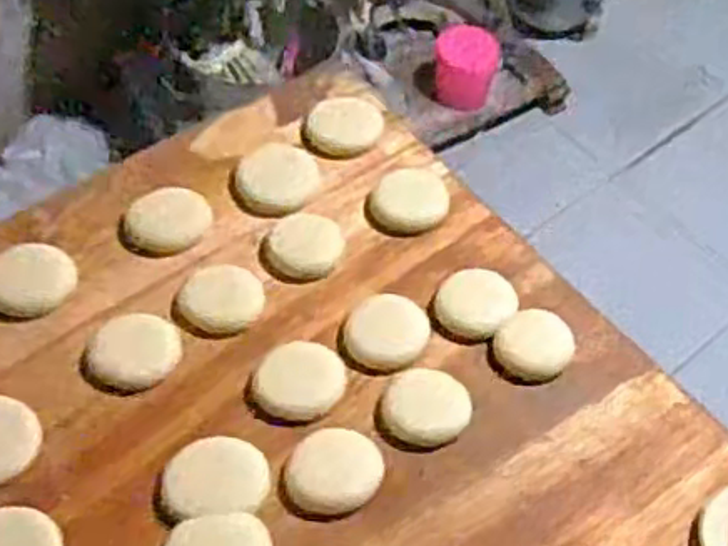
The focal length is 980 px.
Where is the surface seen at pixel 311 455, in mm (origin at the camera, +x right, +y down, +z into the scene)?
(-30, 108, 580)

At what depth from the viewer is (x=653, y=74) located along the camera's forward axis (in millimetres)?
2288

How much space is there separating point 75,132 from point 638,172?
1118 millimetres

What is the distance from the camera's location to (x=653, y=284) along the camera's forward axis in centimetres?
196.1

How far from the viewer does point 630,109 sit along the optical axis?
2.22m

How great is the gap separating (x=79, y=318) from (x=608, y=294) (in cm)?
152.4

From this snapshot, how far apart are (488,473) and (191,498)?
170mm

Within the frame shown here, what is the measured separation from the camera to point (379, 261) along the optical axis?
0.68 metres

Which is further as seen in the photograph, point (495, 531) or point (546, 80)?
point (546, 80)

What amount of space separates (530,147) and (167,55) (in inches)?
31.11

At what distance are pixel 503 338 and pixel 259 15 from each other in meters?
1.21

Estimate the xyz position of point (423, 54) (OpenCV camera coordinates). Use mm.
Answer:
(125, -441, 2043)

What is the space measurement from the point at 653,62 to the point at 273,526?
6.636 feet

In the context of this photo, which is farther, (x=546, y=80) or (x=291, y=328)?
(x=546, y=80)

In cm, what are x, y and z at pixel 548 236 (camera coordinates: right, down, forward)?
(40.6, -8.1, 213.8)

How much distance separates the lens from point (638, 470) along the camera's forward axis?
565 millimetres

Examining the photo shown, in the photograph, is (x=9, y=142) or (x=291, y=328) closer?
(x=291, y=328)

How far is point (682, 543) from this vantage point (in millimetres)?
537

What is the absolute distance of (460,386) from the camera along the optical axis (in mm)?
606

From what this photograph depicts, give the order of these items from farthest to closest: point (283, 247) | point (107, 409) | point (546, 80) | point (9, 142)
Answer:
point (546, 80), point (9, 142), point (283, 247), point (107, 409)

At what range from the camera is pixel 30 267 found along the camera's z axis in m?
0.66

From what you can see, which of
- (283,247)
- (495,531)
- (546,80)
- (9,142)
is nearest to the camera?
(495,531)

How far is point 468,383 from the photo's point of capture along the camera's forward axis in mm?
617
